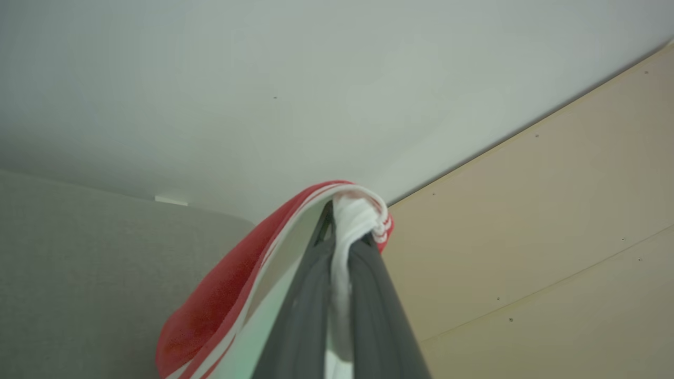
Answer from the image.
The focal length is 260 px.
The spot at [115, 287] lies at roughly 28.7 centimeters from the camera.
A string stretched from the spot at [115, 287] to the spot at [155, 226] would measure 10.6 centimeters.
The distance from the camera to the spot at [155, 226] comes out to 37.7 centimeters.
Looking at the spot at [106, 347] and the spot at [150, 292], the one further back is the spot at [150, 292].
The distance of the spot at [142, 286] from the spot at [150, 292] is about 1.2 centimeters.
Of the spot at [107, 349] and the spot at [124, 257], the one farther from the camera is the spot at [124, 257].
